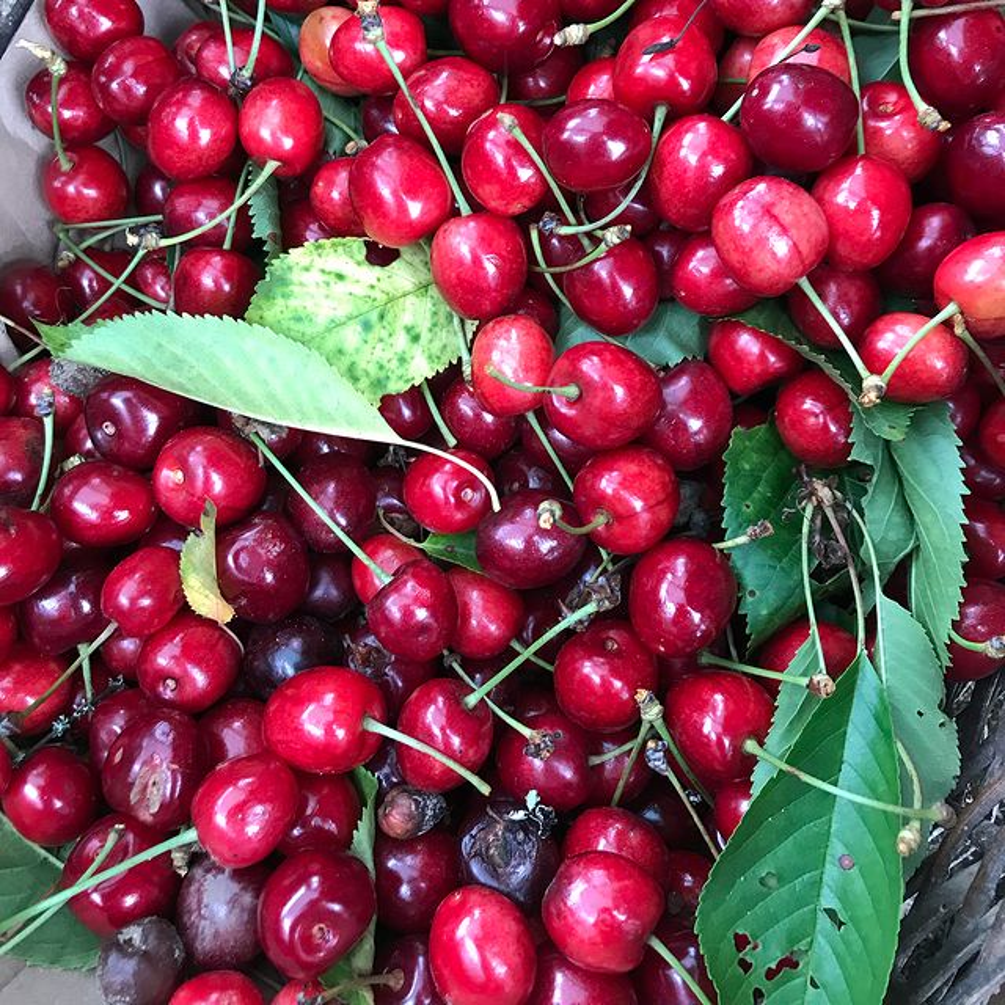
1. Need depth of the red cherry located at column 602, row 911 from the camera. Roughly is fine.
0.25 metres
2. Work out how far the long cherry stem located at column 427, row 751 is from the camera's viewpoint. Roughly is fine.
0.26 metres
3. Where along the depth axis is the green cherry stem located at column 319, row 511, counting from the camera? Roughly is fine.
0.28 metres
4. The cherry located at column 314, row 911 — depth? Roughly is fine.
0.25 metres
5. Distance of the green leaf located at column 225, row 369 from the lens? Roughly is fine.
0.28 metres
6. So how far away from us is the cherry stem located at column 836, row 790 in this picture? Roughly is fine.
0.25 metres
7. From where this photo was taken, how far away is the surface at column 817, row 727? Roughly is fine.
0.25 metres
